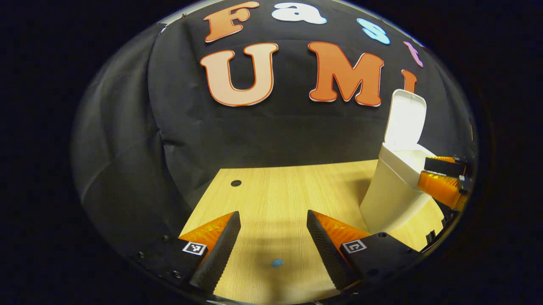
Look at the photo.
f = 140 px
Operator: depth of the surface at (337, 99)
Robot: Approx. 18.1 inches
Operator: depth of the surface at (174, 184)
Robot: Approx. 18.4 inches
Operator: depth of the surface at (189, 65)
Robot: Approx. 15.3 inches
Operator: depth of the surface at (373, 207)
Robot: Approx. 11.0 inches
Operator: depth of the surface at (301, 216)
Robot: Approx. 14.4 inches
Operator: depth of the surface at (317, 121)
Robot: Approx. 20.4 inches
